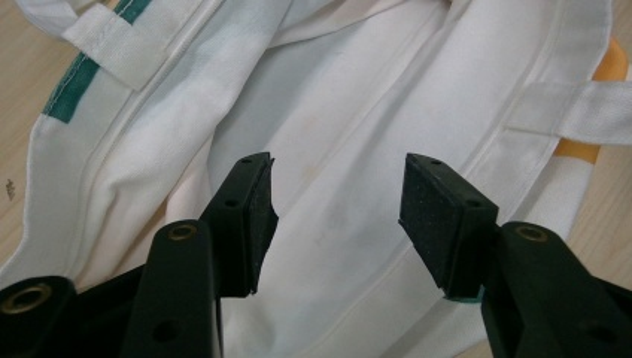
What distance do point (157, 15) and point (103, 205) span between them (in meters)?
0.094

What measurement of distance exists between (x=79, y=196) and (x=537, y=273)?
0.572 feet

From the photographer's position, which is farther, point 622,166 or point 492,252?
point 622,166

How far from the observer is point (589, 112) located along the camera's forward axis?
12.1 centimetres

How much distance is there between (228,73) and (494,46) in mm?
139

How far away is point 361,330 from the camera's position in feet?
0.458

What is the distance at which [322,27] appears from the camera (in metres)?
0.217

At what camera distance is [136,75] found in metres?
0.155

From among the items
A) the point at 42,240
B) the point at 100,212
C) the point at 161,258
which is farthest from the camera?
the point at 100,212

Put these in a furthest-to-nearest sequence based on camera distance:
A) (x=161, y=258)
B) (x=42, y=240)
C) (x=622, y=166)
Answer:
1. (x=622, y=166)
2. (x=42, y=240)
3. (x=161, y=258)

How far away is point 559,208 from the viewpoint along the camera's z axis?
5.78 inches

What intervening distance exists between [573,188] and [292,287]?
144 mm

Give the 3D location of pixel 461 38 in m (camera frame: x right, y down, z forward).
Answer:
(0.077, -0.075, 0.170)

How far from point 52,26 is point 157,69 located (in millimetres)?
58

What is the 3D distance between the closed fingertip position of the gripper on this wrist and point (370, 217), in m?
0.056

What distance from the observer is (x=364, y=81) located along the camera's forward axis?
0.688 ft

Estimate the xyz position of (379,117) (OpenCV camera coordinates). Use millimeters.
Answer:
(39, -38, 197)

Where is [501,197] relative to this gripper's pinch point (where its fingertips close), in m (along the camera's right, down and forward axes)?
(0.066, 0.006, 0.020)

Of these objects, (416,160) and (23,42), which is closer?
(416,160)

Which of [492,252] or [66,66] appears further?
[66,66]

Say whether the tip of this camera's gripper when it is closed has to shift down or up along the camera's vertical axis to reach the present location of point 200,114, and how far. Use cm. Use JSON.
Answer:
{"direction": "up", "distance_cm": 3.6}

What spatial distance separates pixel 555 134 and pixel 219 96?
0.511 feet

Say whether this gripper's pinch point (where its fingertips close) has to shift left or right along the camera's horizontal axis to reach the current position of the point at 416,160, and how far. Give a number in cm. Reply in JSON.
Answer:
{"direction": "right", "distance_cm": 2.2}

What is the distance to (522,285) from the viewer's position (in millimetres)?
61

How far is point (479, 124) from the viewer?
6.25 inches

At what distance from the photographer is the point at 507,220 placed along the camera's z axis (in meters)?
0.126

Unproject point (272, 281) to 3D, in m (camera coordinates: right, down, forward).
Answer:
(-0.025, 0.057, 0.181)
